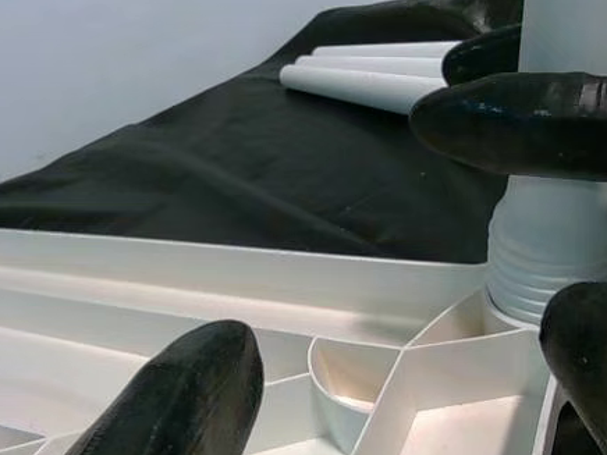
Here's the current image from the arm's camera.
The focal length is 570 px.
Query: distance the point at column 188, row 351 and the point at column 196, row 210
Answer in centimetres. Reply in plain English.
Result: The distance is about 35.5 cm.
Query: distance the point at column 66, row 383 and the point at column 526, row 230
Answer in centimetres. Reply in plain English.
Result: The distance is about 22.9 cm.
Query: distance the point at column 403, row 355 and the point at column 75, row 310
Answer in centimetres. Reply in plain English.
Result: The distance is about 19.1 cm.
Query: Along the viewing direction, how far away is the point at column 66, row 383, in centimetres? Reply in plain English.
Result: Its depth is about 28.6 cm.
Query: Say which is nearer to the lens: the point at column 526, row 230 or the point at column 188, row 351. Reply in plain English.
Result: The point at column 188, row 351 is in front.
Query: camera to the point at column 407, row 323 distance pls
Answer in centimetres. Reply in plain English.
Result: Maybe 25.1 cm.
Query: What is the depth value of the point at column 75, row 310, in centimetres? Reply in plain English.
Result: I'd estimate 31.0 cm.
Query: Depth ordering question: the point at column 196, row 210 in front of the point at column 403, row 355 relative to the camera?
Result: no
